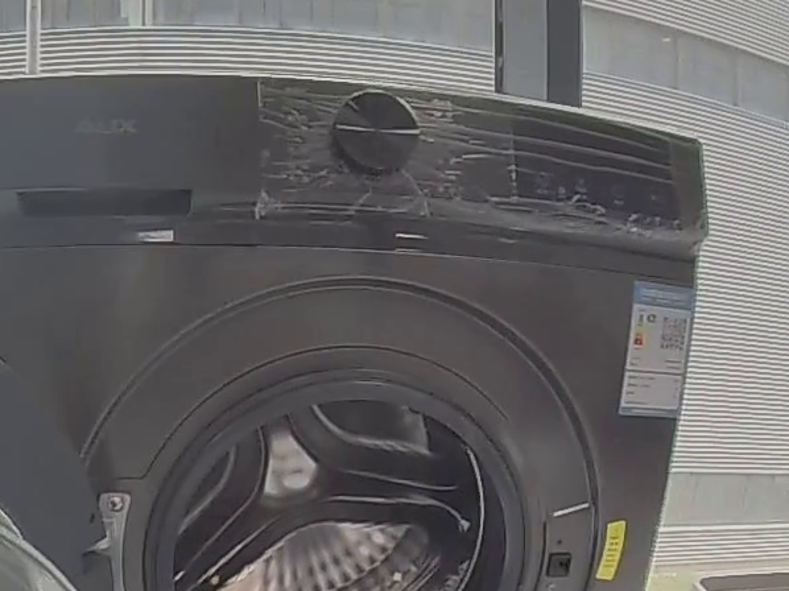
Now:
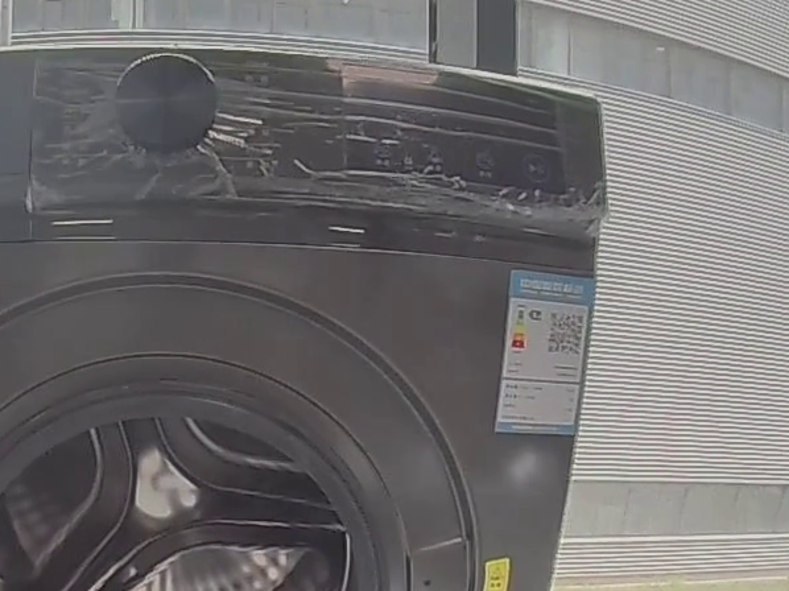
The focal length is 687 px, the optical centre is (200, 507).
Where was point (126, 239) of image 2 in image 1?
[336, 247]
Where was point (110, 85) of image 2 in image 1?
[327, 113]
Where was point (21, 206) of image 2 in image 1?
[250, 214]
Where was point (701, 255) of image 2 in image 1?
[737, 255]
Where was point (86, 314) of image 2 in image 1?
[298, 310]
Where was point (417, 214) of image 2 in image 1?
[566, 234]
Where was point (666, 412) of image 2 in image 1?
[706, 401]
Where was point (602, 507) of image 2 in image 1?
hidden
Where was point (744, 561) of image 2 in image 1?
[775, 540]
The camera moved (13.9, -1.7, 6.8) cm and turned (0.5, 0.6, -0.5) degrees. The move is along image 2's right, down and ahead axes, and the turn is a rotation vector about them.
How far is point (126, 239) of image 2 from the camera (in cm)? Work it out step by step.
Match in image 1: (336, 247)
Lens distortion: too large to triangulate
Estimated depth ≈ 40.1 cm
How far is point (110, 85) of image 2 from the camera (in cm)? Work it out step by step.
Match in image 1: (327, 113)
Lens distortion: too large to triangulate
Estimated depth ≈ 37.4 cm
